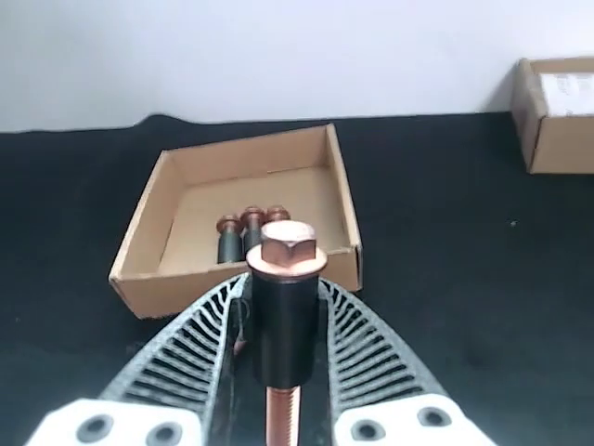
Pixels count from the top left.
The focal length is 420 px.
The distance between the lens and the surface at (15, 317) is 0.31 meters.
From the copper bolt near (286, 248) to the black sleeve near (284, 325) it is 0.02 meters.
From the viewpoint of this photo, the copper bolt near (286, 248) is 0.11 meters away.
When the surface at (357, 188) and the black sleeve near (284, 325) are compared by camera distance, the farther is the surface at (357, 188).
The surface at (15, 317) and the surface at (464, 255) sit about 0.32 meters from each other.
